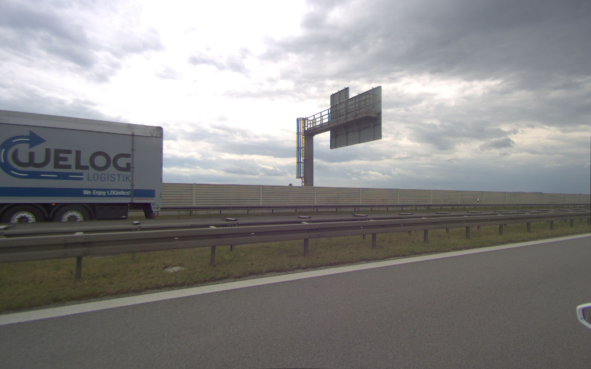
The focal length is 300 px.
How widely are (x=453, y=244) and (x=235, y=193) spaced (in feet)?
56.1

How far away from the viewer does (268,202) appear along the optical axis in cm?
2399

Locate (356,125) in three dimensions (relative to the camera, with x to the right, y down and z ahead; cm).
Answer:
(437, -435, 2251)

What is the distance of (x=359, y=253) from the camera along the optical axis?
6632mm

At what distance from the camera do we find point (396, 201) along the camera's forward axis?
2917 cm

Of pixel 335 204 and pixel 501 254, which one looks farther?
pixel 335 204

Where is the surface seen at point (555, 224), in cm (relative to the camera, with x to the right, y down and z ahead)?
(1115, 157, 1311)

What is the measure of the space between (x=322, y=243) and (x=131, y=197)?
8002 millimetres

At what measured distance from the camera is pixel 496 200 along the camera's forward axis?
3733 cm

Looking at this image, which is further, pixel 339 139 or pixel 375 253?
pixel 339 139

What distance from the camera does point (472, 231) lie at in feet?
33.6

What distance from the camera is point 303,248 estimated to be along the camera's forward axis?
6919 mm

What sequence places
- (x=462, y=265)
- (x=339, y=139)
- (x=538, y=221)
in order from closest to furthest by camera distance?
(x=462, y=265)
(x=538, y=221)
(x=339, y=139)

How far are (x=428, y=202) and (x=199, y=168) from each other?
25.9 m

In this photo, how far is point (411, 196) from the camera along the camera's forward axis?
32.0m

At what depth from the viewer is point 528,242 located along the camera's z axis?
861cm

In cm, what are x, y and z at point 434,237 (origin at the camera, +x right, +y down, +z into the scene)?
(403, 144, 894)

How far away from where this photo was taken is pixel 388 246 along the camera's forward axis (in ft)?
24.5

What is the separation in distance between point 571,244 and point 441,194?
27.5 metres

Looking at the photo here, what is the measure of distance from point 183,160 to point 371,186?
20.5 m

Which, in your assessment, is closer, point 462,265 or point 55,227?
point 55,227

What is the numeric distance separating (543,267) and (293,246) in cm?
501

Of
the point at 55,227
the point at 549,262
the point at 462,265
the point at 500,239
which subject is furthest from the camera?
the point at 500,239
